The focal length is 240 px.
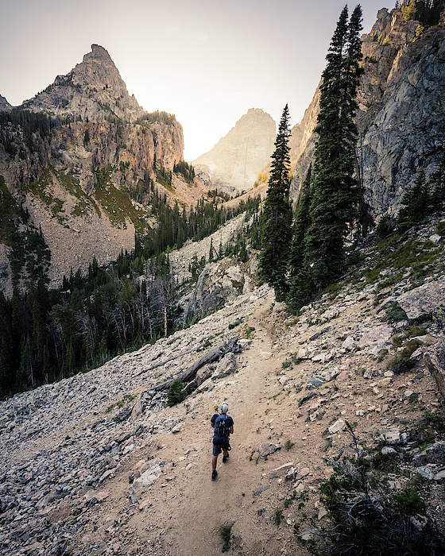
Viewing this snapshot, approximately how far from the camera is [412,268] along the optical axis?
426 inches

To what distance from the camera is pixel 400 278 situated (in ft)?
35.7

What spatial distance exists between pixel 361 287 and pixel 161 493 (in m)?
12.5

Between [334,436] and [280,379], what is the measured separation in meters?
4.63

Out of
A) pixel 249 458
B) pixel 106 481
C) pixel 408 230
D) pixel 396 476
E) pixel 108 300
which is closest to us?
pixel 396 476

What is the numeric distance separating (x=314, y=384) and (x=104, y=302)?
206 ft

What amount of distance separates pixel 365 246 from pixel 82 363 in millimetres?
57884

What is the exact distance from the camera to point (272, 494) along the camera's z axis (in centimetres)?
554

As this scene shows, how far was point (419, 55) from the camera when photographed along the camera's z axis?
35.4 meters

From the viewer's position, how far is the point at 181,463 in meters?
8.41

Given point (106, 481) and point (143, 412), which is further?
point (143, 412)

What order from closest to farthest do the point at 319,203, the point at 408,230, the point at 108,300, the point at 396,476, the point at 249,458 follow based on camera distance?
the point at 396,476 < the point at 249,458 < the point at 408,230 < the point at 319,203 < the point at 108,300

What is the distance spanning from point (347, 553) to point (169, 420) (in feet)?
33.9

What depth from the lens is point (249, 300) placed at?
30.8 m

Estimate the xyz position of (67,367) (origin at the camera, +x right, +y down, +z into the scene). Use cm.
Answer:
(-3342, 1933, 5203)

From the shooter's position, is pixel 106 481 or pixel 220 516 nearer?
pixel 220 516

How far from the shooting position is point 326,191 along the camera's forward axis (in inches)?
650

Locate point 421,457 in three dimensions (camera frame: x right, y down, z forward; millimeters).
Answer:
(3347, 3013, 4047)

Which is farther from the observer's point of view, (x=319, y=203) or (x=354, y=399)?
(x=319, y=203)

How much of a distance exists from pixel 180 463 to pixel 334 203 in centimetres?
1633

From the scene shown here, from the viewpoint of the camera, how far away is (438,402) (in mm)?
4918

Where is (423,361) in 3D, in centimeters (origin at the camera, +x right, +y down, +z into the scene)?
(507, 212, 608)

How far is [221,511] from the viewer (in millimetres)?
5848
